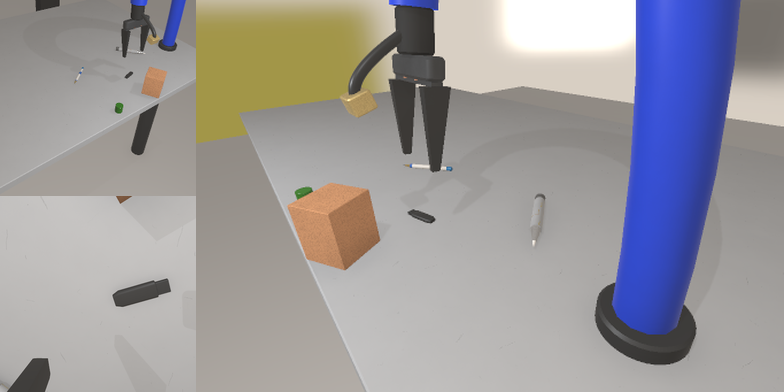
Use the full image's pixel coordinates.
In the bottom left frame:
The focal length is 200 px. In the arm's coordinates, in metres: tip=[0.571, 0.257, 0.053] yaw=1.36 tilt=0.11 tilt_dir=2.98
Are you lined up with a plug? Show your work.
Plug: at (140, 292)
Spot straight below the gripper: (131, 301)
Error right in the image: about 0.008 m
Error up in the image: about 0.009 m
Image right, in the arm's axes = (cos(yaw), sin(yaw)) = (cos(1.36), sin(1.36)) = (0.209, 0.978)
Image up, in the arm's axes = (-sin(yaw), cos(yaw)) = (-0.978, 0.209)
Move = error right * image right + error up * image up = 0.008 * (0.209, 0.978) + 0.009 * (-0.978, 0.209) = (-0.007, 0.010) m
Target = tip + move = (0.571, 0.257) + (-0.007, 0.010) = (0.564, 0.267) m
Length of the move = sqrt((-0.007)^2 + 0.010^2) = 0.012 m
Lined up (within 0.02 m)? 0.012 < 0.02, so yes
